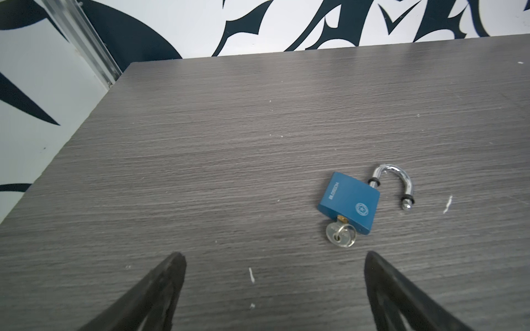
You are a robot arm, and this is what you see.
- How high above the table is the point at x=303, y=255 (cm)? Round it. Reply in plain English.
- Measured up from the table, the point at x=303, y=255 is at 0 cm.
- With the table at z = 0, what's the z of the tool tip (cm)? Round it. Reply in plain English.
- The tool tip's height over the table is 6 cm.
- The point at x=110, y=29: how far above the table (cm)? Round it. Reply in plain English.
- Relative to the table, the height of the point at x=110, y=29 is 6 cm.
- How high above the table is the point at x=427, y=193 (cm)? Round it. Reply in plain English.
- Relative to the table, the height of the point at x=427, y=193 is 0 cm.
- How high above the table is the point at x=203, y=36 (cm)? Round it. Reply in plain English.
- Measured up from the table, the point at x=203, y=36 is at 4 cm.
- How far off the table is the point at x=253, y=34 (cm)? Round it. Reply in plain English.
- The point at x=253, y=34 is 3 cm above the table.
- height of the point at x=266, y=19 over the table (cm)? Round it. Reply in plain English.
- Measured up from the table, the point at x=266, y=19 is at 5 cm.
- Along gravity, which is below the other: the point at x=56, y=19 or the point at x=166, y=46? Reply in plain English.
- Of the point at x=56, y=19 and the point at x=166, y=46, the point at x=166, y=46 is lower.
